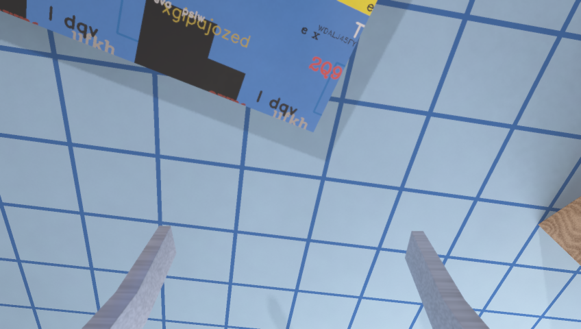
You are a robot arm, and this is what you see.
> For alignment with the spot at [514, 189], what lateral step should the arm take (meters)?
right: 0.115 m
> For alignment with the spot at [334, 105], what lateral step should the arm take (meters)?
right: 0.019 m
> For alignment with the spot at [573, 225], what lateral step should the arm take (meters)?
right: 0.142 m
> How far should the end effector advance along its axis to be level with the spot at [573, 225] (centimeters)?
3.9 cm
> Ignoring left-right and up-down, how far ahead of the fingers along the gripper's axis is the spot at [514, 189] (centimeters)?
5.1 cm
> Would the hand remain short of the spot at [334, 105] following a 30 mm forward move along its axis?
yes
